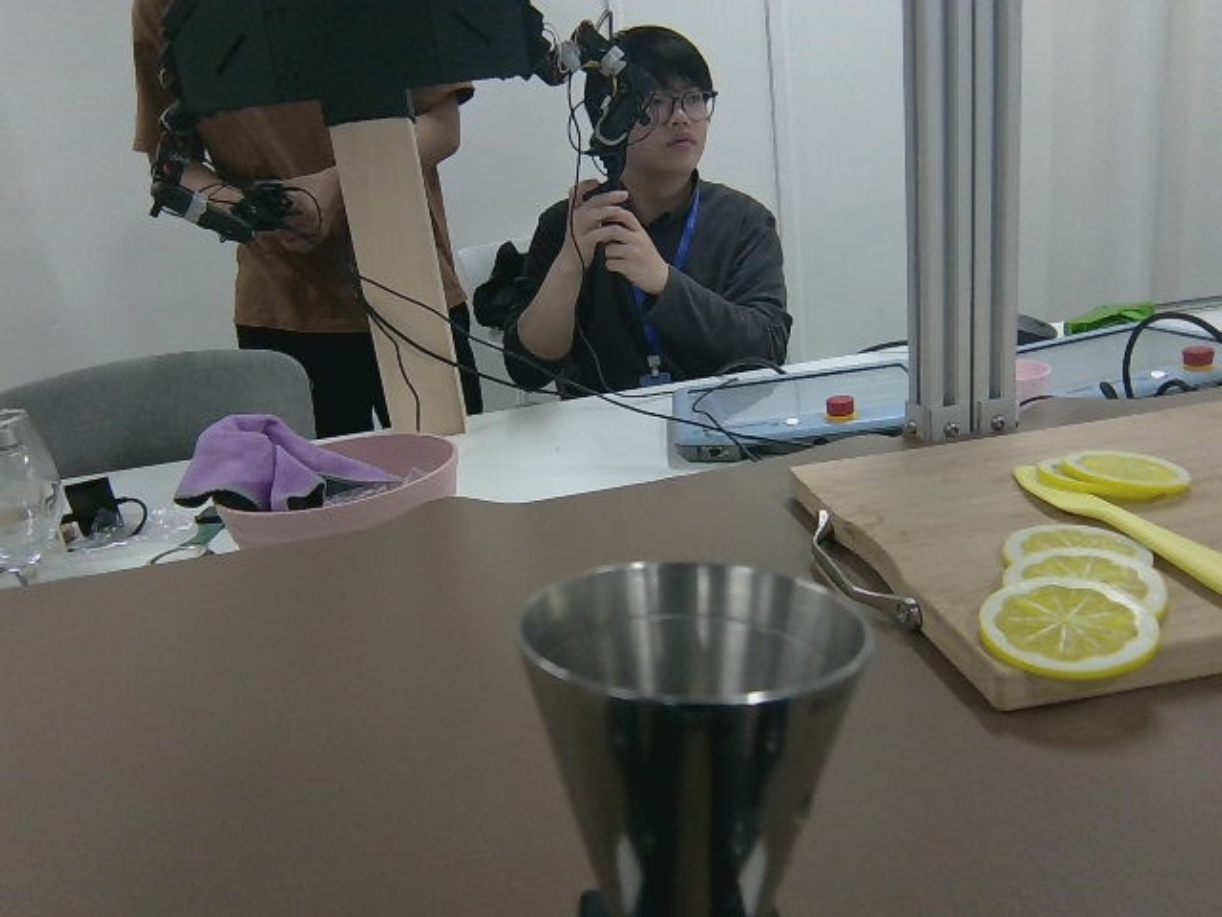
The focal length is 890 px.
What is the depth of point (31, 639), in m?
0.477
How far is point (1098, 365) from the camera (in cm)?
99.1
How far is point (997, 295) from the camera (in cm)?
55.9
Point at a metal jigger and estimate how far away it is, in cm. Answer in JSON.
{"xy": [711, 667], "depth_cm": 19.1}
